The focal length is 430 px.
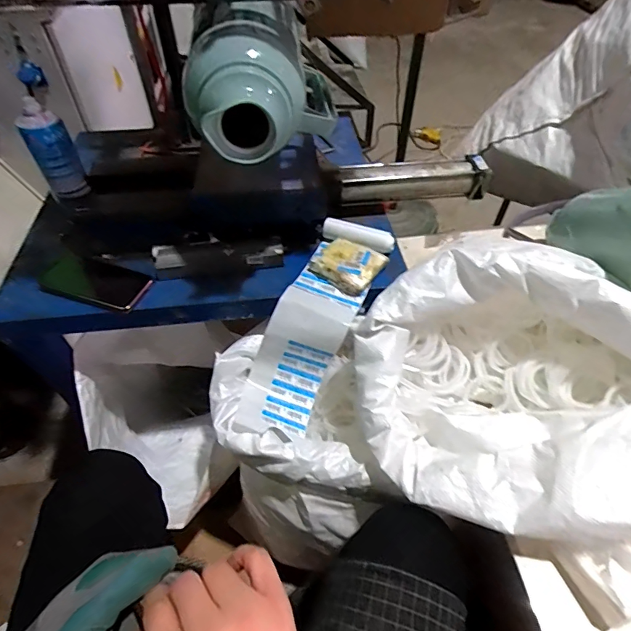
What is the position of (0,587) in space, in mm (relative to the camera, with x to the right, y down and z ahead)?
(-634, 549, 865)

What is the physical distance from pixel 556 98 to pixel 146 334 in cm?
104.0

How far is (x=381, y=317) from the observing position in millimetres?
555

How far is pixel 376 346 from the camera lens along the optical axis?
55.5 centimetres

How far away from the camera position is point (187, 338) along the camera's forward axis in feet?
3.045

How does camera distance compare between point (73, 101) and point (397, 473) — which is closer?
point (397, 473)

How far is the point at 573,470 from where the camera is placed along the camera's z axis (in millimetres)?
438

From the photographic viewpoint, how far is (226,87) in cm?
47.9

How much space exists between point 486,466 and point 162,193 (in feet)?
1.963

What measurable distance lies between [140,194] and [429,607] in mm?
662

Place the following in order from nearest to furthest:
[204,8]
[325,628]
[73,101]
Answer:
[325,628] < [204,8] < [73,101]

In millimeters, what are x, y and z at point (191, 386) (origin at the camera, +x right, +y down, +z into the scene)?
(-364, 209, 1257)

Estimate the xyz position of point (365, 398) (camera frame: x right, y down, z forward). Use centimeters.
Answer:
(6.4, 10.5, 54.3)

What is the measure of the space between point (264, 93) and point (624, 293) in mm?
474

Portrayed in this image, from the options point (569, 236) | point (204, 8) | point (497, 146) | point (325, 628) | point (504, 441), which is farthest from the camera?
point (497, 146)

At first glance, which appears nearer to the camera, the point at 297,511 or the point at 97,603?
the point at 97,603

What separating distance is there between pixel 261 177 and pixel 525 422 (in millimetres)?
527

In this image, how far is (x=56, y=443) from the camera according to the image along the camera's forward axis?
1.226 metres

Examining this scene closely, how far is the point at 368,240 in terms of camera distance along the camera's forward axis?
72.7 cm

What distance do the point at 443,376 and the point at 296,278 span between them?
0.884 feet

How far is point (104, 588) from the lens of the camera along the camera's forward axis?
1.003ft

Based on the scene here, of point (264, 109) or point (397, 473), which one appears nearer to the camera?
point (264, 109)

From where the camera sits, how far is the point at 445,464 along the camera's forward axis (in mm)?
513
